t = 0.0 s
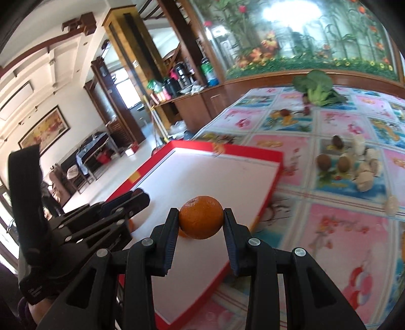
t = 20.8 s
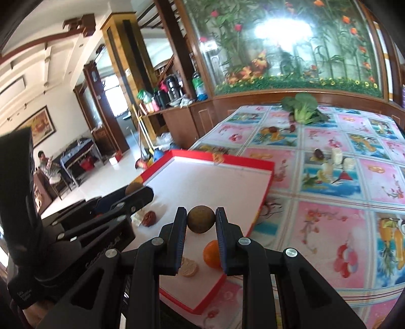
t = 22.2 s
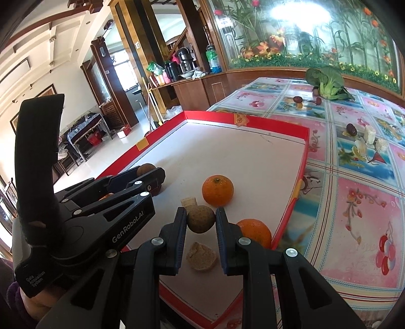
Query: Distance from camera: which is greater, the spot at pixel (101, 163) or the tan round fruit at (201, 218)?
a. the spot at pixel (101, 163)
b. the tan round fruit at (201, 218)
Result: a. the spot at pixel (101, 163)
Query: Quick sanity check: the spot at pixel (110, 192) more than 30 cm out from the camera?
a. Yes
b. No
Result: b. No
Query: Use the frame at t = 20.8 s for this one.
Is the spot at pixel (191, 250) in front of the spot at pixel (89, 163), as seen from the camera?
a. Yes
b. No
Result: a. Yes
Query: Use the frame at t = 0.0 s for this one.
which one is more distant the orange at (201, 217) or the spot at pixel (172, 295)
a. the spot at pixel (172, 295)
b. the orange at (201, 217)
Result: a. the spot at pixel (172, 295)
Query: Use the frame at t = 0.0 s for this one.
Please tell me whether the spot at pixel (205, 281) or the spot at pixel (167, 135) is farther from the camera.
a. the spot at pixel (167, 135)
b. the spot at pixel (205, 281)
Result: a. the spot at pixel (167, 135)
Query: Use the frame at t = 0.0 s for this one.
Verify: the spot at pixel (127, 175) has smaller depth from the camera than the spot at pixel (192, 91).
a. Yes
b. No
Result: b. No
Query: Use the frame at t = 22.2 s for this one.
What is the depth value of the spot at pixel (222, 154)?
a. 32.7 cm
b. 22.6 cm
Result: b. 22.6 cm
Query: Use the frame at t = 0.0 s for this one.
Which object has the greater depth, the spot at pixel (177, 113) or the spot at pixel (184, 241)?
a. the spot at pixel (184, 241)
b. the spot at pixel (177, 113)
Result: b. the spot at pixel (177, 113)
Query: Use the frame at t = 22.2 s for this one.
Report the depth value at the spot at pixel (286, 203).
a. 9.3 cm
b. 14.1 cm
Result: b. 14.1 cm
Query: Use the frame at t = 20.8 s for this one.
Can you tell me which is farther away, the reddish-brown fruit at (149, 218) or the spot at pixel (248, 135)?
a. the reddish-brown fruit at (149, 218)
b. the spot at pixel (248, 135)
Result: b. the spot at pixel (248, 135)
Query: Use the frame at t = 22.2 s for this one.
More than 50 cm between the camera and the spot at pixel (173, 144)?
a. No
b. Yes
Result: a. No
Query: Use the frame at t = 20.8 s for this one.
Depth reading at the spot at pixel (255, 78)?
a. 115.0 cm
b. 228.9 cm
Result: a. 115.0 cm
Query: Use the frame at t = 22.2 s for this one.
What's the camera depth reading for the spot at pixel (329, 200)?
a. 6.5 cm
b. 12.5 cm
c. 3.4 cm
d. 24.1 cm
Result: b. 12.5 cm
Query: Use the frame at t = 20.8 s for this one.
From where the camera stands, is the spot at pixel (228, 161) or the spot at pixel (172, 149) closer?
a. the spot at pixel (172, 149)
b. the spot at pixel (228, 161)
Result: b. the spot at pixel (228, 161)
